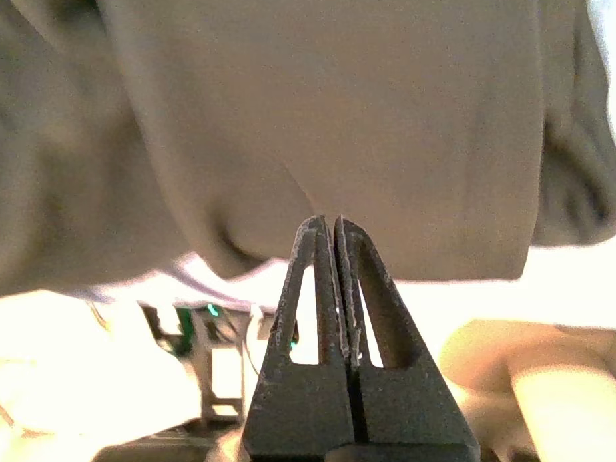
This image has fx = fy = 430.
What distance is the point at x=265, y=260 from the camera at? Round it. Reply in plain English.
It's roughly 0.28 metres from the lens.
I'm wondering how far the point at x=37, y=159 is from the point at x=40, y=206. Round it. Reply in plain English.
That's roughly 0.04 metres.
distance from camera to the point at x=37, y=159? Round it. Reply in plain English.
About 0.26 metres from the camera.
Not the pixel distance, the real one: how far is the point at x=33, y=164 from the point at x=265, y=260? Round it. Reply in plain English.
Approximately 0.15 metres.
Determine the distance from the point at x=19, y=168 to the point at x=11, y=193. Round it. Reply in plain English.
I get 0.02 metres.
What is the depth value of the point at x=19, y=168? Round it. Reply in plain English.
Estimated at 0.26 metres.
